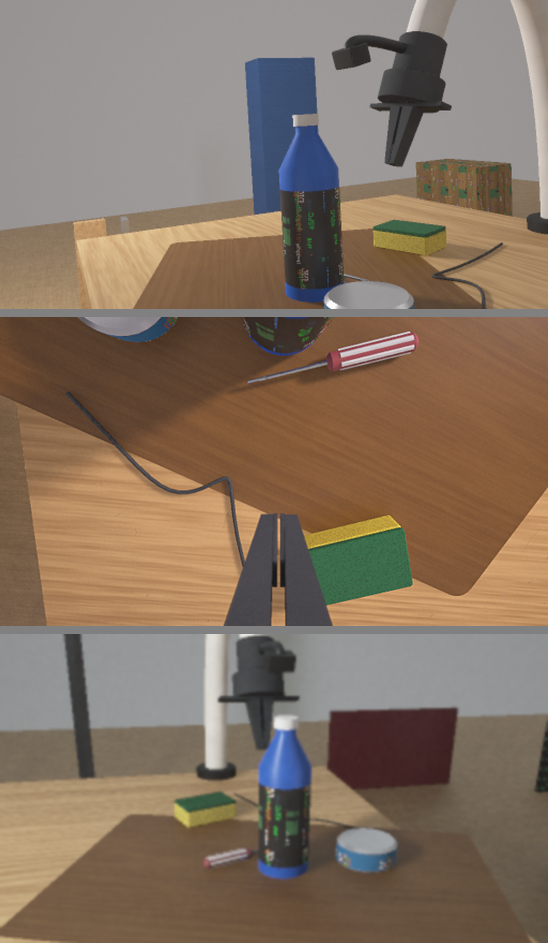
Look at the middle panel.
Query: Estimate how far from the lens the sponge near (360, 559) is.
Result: approx. 0.260 m
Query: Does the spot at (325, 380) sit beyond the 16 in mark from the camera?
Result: no
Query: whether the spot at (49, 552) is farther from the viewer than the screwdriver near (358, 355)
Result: yes
